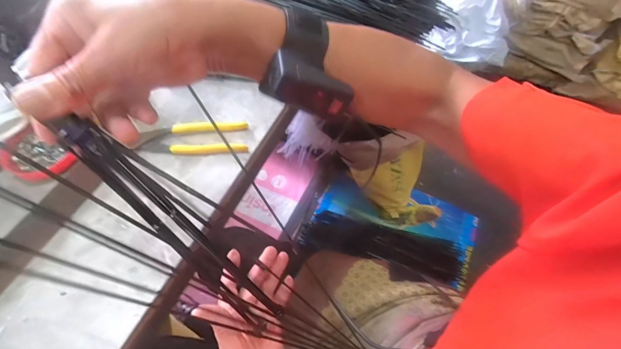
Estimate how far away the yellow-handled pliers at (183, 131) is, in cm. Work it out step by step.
Opposite edges: (133, 149), (246, 145)
Physical span parallel to the image plane ≈ 16.1 cm
Span in pixels = √((246 - 133)² + (149 - 145)²) = 113 px
Focal length ≈ 310 px
Distance from the camera = focal length · physical span / span in pixels = 310 · 16.1 / 113 = 44.2 cm
